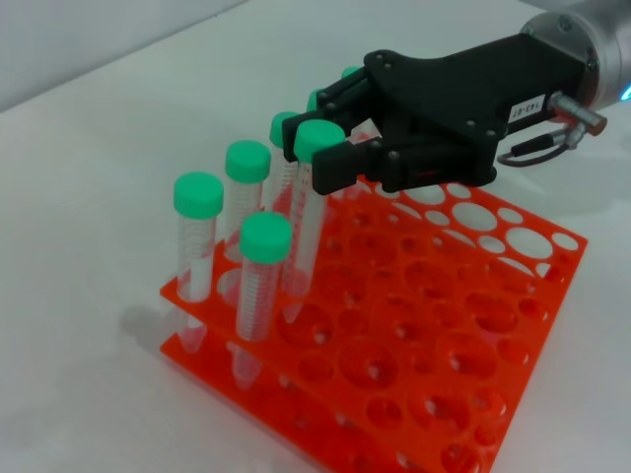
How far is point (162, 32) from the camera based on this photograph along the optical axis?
1.793 feet

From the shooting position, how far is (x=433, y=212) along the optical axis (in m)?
0.386

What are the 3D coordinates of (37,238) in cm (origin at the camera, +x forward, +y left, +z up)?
(34.4, 15.4, 0.0)

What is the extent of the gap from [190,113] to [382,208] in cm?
19.1

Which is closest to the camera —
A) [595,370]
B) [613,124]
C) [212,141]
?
[595,370]

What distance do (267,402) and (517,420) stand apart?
0.131 meters

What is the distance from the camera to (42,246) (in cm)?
34.0

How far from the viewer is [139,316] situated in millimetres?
317

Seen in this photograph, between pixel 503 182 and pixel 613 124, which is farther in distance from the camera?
pixel 613 124

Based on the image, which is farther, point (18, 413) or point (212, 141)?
point (212, 141)

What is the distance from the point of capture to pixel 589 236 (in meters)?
0.436

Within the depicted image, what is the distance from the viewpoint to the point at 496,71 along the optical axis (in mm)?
263

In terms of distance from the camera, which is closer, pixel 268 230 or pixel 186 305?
pixel 268 230

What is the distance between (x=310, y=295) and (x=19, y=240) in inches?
6.76

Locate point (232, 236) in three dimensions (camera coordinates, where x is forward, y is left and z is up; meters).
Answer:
(0.279, 0.036, 0.001)

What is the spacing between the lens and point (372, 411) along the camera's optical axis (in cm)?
25.6

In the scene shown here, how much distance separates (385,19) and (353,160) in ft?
1.595

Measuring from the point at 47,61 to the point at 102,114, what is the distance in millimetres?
65

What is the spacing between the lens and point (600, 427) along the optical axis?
31.7cm

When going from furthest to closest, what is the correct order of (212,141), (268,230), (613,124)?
(613,124) → (212,141) → (268,230)

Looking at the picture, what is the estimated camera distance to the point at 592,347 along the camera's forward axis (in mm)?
358

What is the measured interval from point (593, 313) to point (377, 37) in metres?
0.370

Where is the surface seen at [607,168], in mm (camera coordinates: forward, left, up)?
(513, -252, 60)
